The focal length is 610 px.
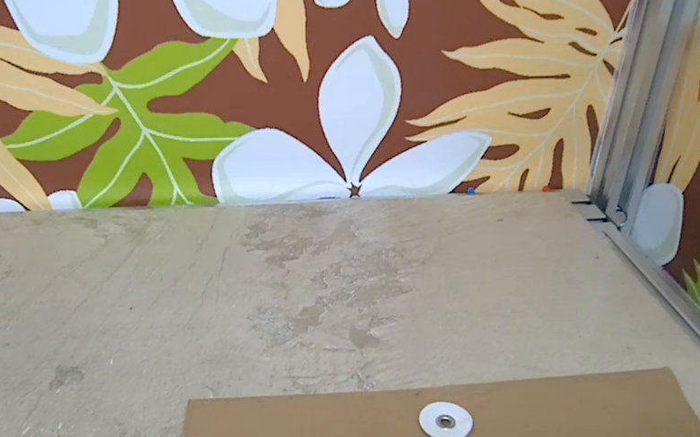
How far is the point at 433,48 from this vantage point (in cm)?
48.9

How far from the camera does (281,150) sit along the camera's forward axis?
1.661ft

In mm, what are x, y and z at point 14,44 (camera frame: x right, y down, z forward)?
(-238, -111, 449)

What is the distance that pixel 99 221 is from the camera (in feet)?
1.452

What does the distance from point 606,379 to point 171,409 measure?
0.216 meters

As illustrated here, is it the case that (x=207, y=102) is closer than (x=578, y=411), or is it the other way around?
(x=578, y=411)

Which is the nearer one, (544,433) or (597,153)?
(544,433)

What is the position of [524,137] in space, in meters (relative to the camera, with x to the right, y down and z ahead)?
(0.146, -0.059, 0.529)

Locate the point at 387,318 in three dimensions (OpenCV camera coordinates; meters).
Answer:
(0.021, 0.055, 0.348)

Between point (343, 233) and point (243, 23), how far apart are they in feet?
0.525

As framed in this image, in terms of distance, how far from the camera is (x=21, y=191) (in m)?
0.492

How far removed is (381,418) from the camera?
276 mm

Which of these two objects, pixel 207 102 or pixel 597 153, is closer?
pixel 207 102

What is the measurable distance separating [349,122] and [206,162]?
0.119 metres

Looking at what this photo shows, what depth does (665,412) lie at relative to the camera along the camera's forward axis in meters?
0.283

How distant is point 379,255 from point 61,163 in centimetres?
26.6

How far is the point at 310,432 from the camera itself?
10.51 inches

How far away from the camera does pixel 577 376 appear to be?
0.998 ft

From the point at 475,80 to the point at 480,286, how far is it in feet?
0.611

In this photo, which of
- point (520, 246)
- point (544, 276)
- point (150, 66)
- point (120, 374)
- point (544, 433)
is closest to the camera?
point (544, 433)

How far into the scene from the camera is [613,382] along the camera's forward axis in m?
0.301

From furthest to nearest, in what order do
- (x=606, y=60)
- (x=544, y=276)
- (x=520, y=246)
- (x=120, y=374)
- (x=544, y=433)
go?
(x=606, y=60), (x=520, y=246), (x=544, y=276), (x=120, y=374), (x=544, y=433)

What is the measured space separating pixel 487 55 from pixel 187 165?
249mm
